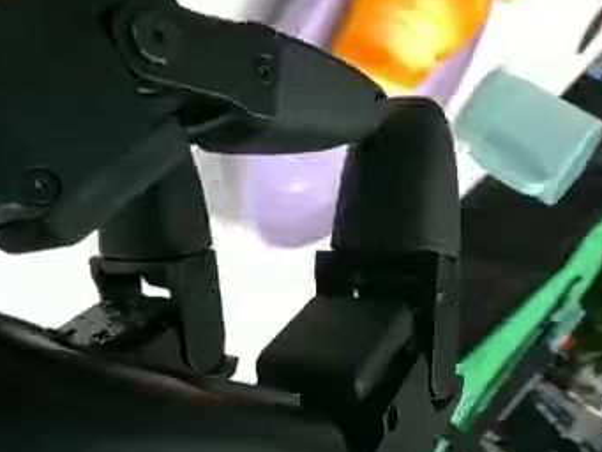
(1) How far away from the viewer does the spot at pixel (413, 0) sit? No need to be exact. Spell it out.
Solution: thirty-one centimetres
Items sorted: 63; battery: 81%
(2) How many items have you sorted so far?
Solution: I have sorted 63 items so far.
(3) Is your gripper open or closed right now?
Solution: Closed, with fingertips together
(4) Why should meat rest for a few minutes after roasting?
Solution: Resting helps the meat hold on to its juices when it is sliced.
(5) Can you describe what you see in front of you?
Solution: My black mechanical fingers fill much of the view, with two of the tips meeting over a bright white surface. Behind them are a blurry purple item and something shiny and orange, with a pale teal object to the right. Along the right side there is a dark area, a green strip and some blurry clutter.
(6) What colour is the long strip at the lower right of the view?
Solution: Bright green
